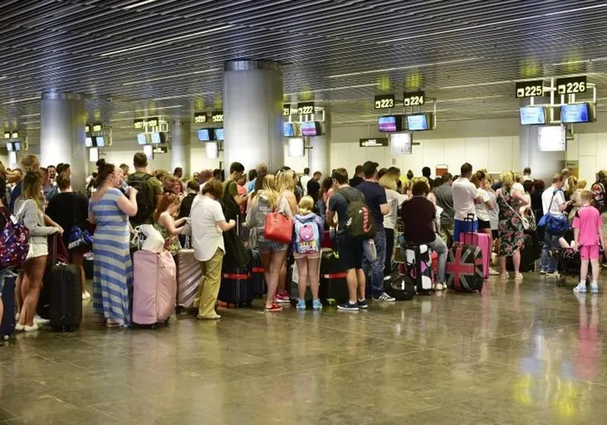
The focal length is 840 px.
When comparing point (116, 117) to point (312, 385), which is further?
point (116, 117)

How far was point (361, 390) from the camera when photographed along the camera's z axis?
21.8 feet

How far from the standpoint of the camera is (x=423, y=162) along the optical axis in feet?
106

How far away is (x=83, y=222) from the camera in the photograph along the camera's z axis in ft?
35.6

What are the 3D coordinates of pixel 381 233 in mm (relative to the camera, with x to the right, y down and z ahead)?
(1063, 283, 11406)

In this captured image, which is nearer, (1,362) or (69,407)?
(69,407)

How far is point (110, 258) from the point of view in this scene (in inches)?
362

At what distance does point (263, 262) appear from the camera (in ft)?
36.0

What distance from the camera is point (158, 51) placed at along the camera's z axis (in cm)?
1453

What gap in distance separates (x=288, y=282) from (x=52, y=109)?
1178 centimetres

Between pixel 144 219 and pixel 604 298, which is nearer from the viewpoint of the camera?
pixel 144 219

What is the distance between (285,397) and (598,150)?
78.2 ft

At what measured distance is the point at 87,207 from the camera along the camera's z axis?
10758 mm

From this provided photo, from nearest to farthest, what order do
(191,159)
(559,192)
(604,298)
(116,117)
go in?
(604,298)
(559,192)
(116,117)
(191,159)

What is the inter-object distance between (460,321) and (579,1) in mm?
4165

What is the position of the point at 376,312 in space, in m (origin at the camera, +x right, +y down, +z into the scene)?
(0.93, 1.27, 10.62)

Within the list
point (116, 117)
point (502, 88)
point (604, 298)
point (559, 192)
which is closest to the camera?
point (604, 298)

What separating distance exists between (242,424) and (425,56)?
10517 millimetres

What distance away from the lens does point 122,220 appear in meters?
9.16

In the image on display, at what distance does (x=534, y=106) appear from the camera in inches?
766

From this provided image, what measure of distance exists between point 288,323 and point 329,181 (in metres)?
3.86

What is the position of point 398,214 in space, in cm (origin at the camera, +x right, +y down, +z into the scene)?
(148, 2, 1307)

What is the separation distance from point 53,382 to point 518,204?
29.1ft
